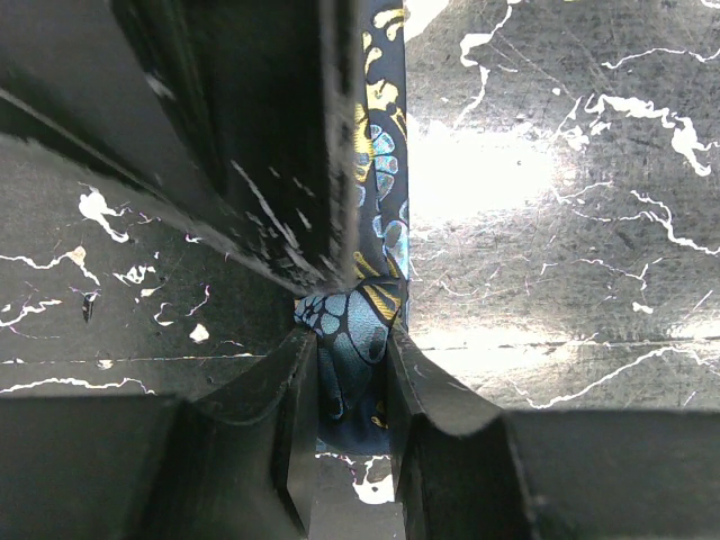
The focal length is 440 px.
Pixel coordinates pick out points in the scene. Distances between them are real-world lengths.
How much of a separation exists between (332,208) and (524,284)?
0.110m

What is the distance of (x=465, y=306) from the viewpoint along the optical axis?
6.38 inches

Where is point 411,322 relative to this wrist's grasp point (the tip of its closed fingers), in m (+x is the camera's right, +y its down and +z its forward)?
(0.020, -0.002, 0.013)

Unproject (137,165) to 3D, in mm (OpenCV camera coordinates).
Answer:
(-35, -17, 68)

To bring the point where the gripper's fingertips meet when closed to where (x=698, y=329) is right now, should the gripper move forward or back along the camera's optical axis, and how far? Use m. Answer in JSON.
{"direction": "forward", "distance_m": 0.020}

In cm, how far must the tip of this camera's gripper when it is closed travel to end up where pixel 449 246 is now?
4.5

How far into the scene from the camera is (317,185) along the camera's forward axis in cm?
7.0

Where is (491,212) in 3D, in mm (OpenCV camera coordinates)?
(46, -22, 157)

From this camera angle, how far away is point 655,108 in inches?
6.11

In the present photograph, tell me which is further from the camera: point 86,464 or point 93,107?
point 93,107

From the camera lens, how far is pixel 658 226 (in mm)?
162

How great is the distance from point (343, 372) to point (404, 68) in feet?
0.332

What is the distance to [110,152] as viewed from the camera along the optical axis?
2.59 inches

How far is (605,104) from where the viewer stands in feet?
0.505

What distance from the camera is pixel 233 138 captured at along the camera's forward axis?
0.210 feet

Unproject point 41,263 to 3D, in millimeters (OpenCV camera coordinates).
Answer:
(-111, -4, 150)

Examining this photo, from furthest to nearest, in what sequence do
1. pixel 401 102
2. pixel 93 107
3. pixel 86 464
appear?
1. pixel 401 102
2. pixel 93 107
3. pixel 86 464

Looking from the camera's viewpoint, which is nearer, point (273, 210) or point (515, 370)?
point (273, 210)

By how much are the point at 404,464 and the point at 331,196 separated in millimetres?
54

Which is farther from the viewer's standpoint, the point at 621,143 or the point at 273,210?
the point at 621,143

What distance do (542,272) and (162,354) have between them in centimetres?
14.2

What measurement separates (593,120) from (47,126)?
0.161 meters

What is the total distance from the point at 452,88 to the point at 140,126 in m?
0.116

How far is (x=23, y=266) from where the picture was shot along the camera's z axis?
0.493 ft

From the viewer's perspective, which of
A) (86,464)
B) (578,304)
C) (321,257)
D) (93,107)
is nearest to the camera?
(86,464)

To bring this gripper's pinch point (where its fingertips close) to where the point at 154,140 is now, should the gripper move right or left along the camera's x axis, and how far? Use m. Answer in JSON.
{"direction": "left", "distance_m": 0.028}

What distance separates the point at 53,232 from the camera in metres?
0.149
